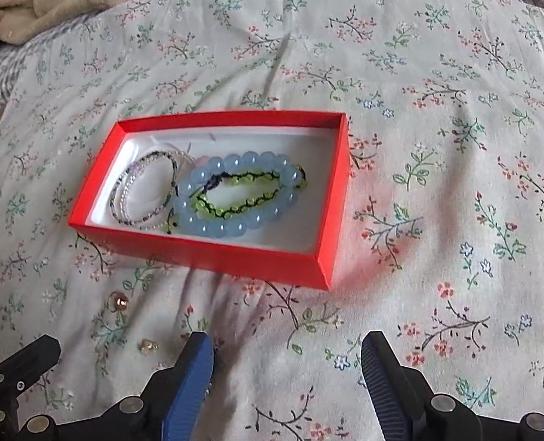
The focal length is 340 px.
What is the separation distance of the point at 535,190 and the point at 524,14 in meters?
0.285

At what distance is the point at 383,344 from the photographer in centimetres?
10.2

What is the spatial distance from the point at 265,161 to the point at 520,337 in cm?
19.5

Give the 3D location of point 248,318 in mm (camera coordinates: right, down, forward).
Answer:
(-15, 60, 201)

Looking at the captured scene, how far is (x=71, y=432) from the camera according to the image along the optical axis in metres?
0.062

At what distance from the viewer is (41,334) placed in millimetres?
230

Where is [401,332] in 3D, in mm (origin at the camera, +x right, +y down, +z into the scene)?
(75, 64, 178)

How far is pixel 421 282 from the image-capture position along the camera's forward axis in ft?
0.606

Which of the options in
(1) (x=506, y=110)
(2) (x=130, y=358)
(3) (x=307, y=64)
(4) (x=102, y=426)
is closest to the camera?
(4) (x=102, y=426)

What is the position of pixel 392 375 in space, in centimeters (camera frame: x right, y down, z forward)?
(3.4, 4.4, 8.4)

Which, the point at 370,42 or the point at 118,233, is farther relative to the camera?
the point at 370,42

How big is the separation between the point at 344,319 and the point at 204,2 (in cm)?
42.4

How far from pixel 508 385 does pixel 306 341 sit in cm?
13.0

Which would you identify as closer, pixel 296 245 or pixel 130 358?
pixel 296 245

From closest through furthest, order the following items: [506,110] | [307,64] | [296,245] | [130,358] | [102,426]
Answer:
[102,426] < [296,245] < [130,358] < [506,110] < [307,64]

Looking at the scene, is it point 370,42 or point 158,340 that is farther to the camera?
point 370,42

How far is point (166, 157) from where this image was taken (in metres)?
0.240

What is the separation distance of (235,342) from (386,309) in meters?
0.094

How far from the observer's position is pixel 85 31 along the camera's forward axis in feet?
1.409

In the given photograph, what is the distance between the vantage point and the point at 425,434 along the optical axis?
62 mm

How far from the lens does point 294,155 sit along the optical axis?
0.659 ft

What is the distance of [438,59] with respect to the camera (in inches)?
11.85

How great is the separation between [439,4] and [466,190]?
26.7 centimetres
